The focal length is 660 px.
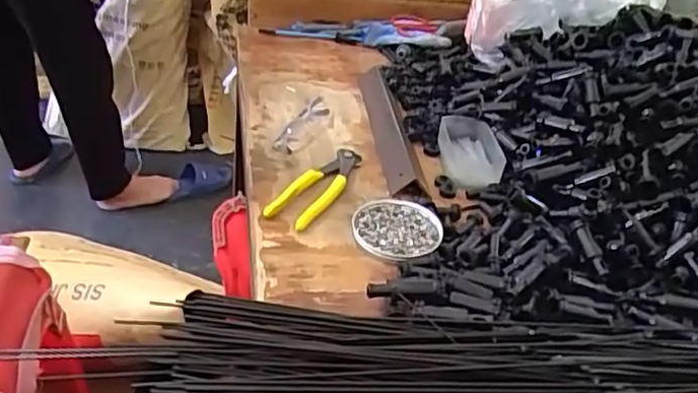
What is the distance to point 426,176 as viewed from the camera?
0.775m

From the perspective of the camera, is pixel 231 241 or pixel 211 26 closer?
pixel 231 241

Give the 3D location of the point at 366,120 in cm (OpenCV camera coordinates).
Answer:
(2.3, -10.0, 87.0)

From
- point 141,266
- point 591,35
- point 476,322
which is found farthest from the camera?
point 141,266

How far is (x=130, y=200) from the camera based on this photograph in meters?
1.815

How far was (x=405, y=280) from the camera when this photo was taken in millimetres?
581

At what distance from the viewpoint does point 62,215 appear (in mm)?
1769

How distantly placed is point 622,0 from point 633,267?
42.1 centimetres

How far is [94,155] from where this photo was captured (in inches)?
66.42

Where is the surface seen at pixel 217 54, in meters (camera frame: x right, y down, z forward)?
(-0.392, -0.424, 1.981)

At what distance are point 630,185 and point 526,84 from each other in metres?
0.213

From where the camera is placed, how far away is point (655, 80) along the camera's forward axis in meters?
0.767

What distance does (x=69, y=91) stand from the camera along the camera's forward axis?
1.613 m

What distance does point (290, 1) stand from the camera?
42.99 inches

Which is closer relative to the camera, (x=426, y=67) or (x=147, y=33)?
(x=426, y=67)

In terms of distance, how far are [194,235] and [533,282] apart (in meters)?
1.266

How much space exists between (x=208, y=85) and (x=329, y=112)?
4.347ft

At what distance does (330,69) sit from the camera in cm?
101.2

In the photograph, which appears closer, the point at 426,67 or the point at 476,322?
the point at 476,322

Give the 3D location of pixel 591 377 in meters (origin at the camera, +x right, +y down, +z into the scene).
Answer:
(0.177, 0.132, 0.480)

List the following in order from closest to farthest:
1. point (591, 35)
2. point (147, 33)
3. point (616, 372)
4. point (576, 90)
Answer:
point (616, 372), point (576, 90), point (591, 35), point (147, 33)

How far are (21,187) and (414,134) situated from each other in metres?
1.391

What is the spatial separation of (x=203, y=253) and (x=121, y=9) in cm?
71.8
